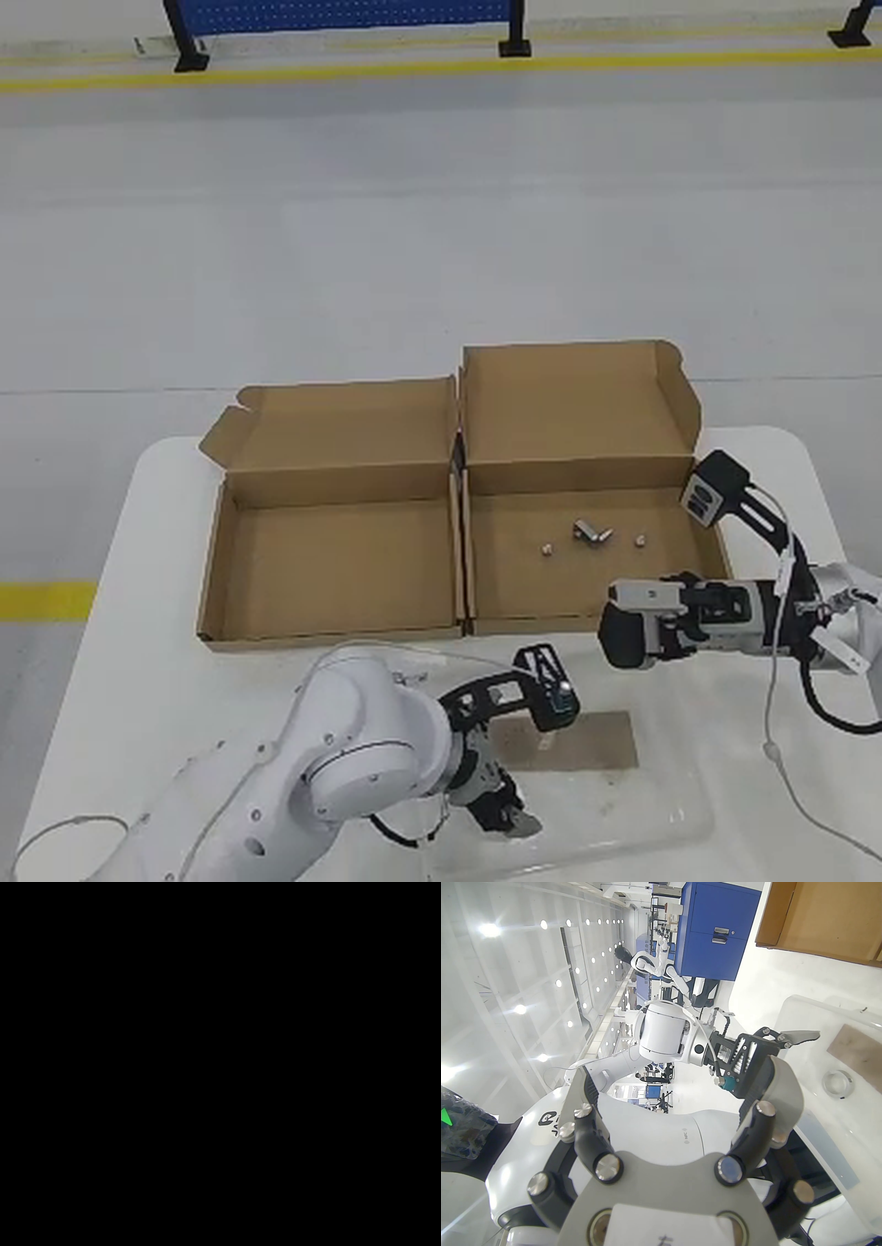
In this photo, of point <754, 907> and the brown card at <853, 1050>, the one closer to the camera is the brown card at <853, 1050>.
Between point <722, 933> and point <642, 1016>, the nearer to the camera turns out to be point <642, 1016>.
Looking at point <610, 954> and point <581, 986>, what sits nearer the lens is point <581, 986>.
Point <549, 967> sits 11.5 ft from the camera.
